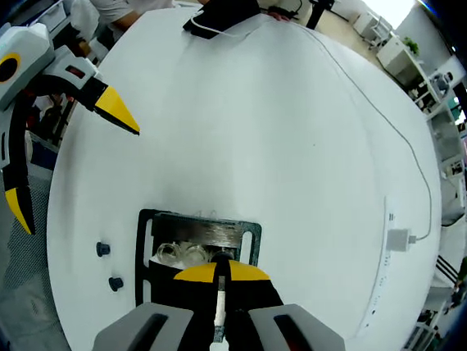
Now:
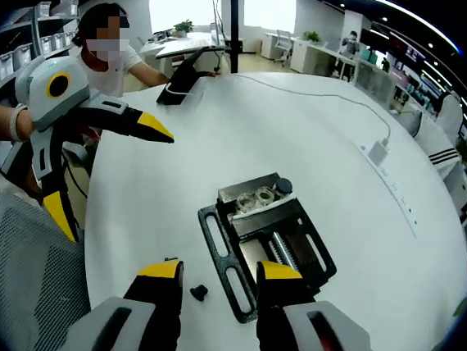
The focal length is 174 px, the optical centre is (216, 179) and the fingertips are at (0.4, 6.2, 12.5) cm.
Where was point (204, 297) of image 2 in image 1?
[118, 288]
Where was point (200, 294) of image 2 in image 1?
[115, 284]
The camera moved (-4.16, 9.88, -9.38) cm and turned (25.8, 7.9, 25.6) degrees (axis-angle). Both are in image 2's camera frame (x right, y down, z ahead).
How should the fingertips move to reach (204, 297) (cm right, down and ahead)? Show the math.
Same point in image 1: (118, 288)
Lens distortion: too large to triangulate
Depth by eye ≈ 16.0 cm
Right of the camera ≈ -1.3 cm
Down from the camera ≈ 13.0 cm
From the fingertips = (right, down, depth) - fingertips = (-1.3, 13.0, 16.0) - (0.4, 6.2, 12.5) = (-1.7, 6.8, 3.5) cm
If I closed now, would that point be between the fingertips? no
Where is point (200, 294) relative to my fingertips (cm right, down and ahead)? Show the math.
Same point in image 1: (115, 284)
Lens distortion: too large to triangulate
Depth by eye ≈ 15.4 cm
Right of the camera ≈ -1.7 cm
Down from the camera ≈ 12.0 cm
From the fingertips = (right, down, depth) - fingertips = (-1.7, 12.0, 15.4) - (0.4, 6.2, 12.5) = (-2.1, 5.8, 2.9) cm
If I closed now, would that point be between the fingertips? no
